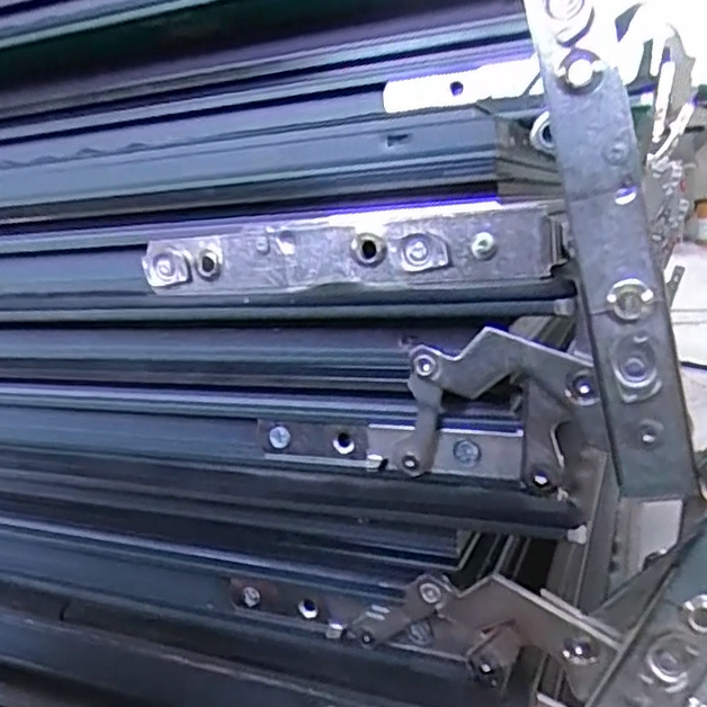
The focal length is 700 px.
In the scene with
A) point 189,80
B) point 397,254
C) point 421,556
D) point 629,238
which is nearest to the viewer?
point 629,238

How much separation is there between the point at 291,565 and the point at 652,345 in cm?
15.6

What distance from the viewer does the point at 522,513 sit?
8.08 inches

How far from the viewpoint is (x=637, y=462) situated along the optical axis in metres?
0.195

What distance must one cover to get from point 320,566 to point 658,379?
14.1cm

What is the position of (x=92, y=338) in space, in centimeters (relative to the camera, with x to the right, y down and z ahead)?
(-10.8, -0.6, 28.8)

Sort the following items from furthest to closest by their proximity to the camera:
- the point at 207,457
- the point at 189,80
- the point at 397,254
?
the point at 189,80 → the point at 207,457 → the point at 397,254

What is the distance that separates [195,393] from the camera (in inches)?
10.67

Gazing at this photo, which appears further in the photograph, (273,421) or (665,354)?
(273,421)

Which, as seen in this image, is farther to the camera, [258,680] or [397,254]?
[258,680]

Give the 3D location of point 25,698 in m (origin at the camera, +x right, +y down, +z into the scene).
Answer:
(-0.173, 0.182, 0.367)

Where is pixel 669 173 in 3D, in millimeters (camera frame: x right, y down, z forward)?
(640, -364, 1412)

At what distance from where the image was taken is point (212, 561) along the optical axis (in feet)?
0.921

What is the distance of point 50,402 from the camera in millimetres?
305

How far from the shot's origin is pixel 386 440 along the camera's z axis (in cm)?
23.8

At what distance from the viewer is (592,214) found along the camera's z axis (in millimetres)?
185

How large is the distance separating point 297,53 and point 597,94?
217 mm

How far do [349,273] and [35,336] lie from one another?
15.7cm

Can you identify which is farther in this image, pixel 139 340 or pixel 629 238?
pixel 139 340

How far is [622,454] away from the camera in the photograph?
7.71 inches

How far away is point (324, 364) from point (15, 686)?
0.269 m

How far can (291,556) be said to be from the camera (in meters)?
0.267

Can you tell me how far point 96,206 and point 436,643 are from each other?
0.210m
